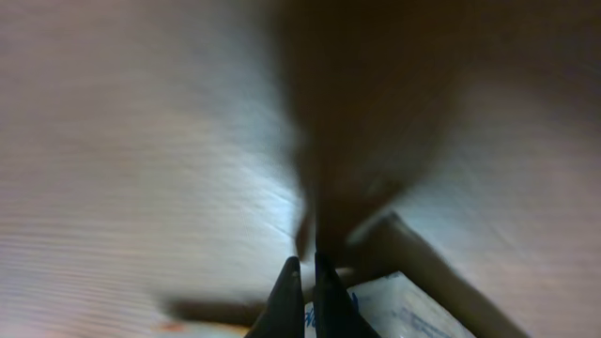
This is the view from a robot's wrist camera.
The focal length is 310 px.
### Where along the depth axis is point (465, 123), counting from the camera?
~67 millimeters

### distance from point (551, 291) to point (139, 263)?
~150 millimeters

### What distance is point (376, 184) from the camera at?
~81 millimeters

